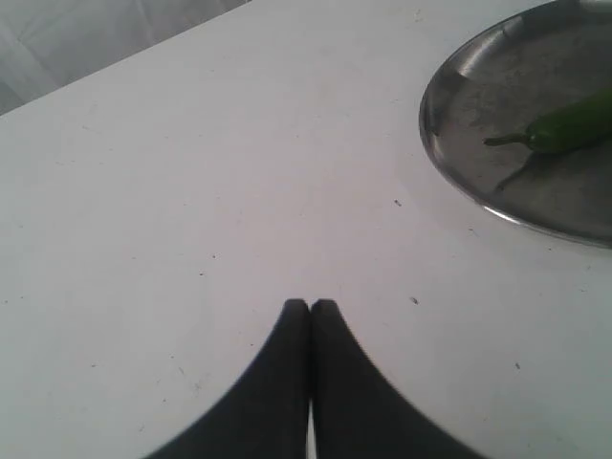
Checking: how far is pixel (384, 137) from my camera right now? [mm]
374 millimeters.
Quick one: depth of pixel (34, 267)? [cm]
40.4 centimeters.
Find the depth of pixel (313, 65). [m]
0.504 meters.
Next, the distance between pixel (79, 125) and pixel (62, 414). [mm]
417 millimeters.
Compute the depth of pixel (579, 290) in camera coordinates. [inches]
9.2 inches.
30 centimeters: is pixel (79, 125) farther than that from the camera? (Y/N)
Y.
